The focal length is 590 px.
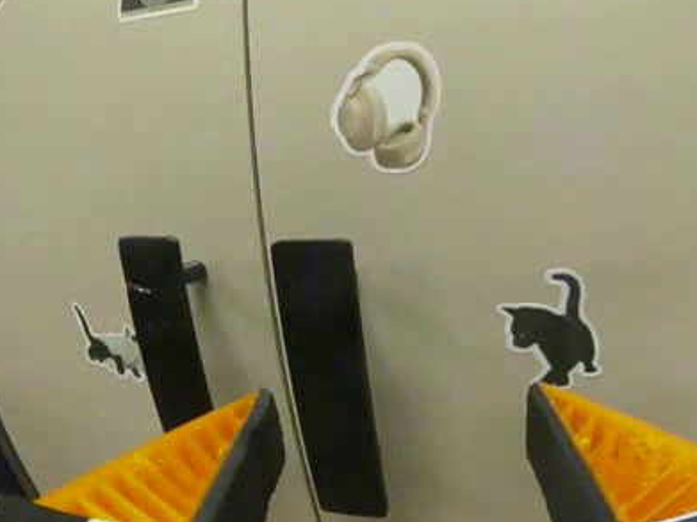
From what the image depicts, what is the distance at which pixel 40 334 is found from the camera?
0.320 m

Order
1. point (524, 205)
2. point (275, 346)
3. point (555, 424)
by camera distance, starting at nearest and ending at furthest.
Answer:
1. point (555, 424)
2. point (524, 205)
3. point (275, 346)

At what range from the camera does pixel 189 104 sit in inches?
9.62

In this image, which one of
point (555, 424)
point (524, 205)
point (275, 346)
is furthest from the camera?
point (275, 346)

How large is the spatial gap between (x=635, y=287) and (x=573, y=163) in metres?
0.062

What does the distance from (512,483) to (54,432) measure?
0.292 meters

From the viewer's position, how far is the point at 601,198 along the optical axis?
7.85 inches

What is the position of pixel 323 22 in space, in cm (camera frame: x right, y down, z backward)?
(-1.2, -11.1, -21.6)

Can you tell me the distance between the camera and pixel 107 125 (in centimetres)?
26.2

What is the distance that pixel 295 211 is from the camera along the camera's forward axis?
24.1 centimetres

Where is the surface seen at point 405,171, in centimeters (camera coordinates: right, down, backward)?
(2.3, -4.0, -22.1)

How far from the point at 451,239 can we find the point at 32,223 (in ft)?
0.792

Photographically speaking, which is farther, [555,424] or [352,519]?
[352,519]

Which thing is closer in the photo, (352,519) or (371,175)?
(371,175)

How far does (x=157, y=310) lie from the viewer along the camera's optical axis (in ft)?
0.738

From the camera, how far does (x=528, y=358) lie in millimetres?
225

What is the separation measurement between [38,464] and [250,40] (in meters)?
0.384

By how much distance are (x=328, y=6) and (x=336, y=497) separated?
0.239 meters

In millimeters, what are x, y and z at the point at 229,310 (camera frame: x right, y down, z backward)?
(-56, 28, -264)

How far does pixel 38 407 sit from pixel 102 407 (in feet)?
0.230

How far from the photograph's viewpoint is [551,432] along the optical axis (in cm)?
13.1

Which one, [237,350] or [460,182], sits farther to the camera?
[237,350]

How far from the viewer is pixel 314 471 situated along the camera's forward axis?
0.756ft
